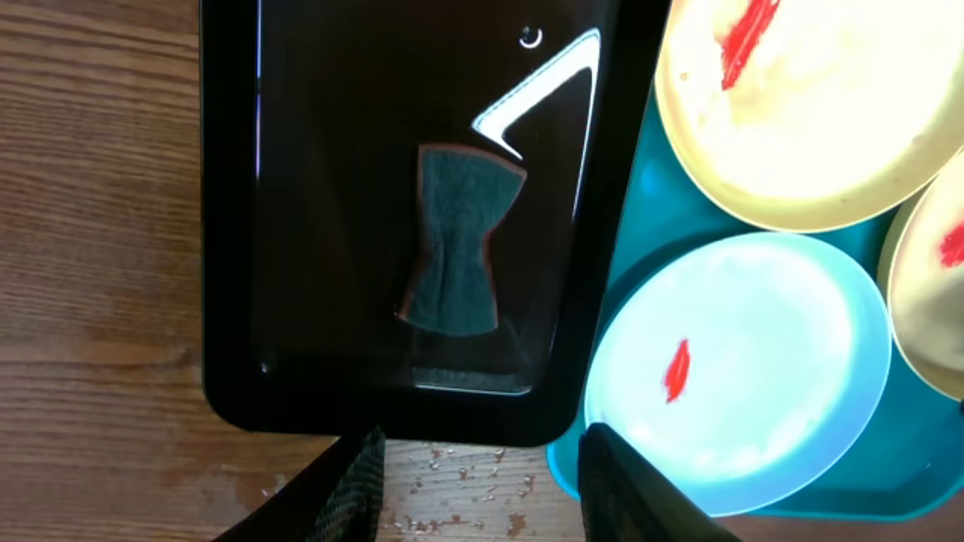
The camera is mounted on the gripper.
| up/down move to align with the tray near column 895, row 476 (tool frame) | down 210 mm |
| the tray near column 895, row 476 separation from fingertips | 402 mm |
